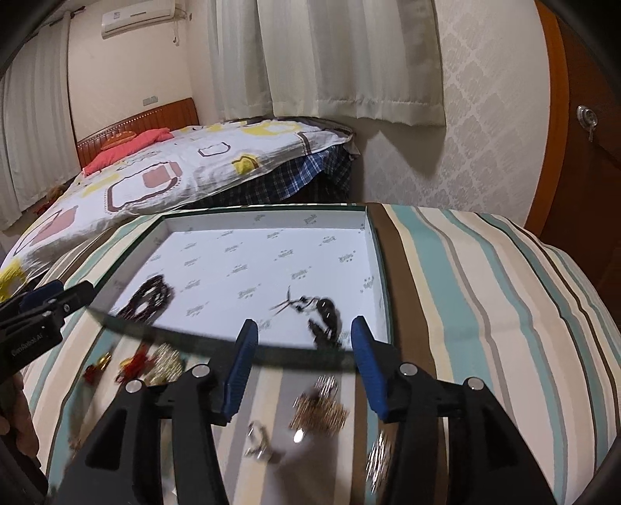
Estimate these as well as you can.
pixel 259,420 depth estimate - 14 cm.
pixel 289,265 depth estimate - 27 cm.
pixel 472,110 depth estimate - 45 cm.
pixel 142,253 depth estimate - 30 cm.
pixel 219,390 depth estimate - 7 cm.
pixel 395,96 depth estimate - 54 cm.
